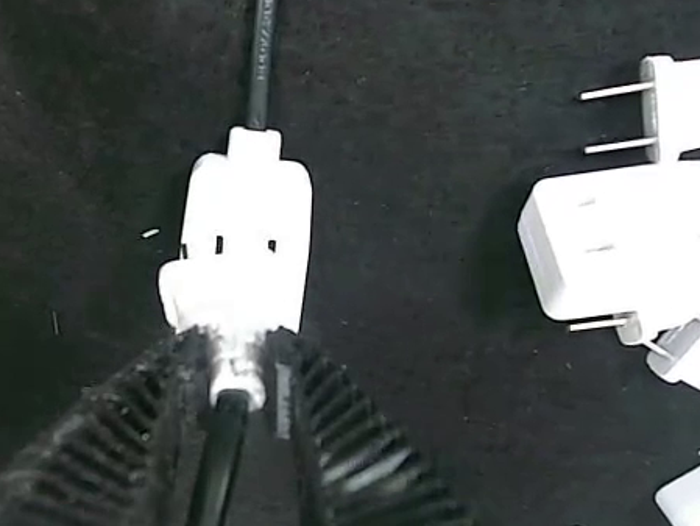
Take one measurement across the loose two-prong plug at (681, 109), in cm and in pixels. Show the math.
True size: about 2.1 cm
Opposite edges: (681, 60), (681, 155)
Apparent size = 155 - 60 = 95 px
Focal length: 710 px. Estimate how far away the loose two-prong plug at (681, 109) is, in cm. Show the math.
Depth = focal length * true size / apparent size = 710 * 2.1 / 95 = 15.7 cm
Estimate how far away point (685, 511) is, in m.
0.203
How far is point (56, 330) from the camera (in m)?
0.187
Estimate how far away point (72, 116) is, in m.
0.166
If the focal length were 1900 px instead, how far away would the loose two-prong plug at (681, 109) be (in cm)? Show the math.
Depth = focal length * true size / apparent size = 1900 * 2.1 / 95 = 42.0 cm
